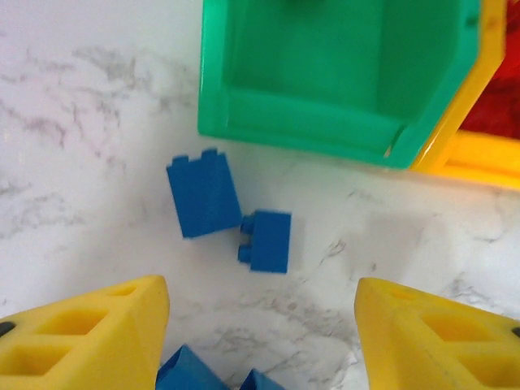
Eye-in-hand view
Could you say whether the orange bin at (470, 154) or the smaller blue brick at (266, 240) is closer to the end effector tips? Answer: My pick is the smaller blue brick.
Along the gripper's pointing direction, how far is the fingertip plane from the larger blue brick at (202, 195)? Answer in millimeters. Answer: Approximately 72 millimetres.
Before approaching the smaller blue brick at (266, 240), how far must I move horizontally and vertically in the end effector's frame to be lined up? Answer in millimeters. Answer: It's 2 millimetres right and 28 millimetres down in the gripper's frame.
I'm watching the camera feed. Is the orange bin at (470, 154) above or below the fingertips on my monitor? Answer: In the image, the orange bin at (470, 154) is above the fingertips.
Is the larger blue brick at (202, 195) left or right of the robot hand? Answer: Left!
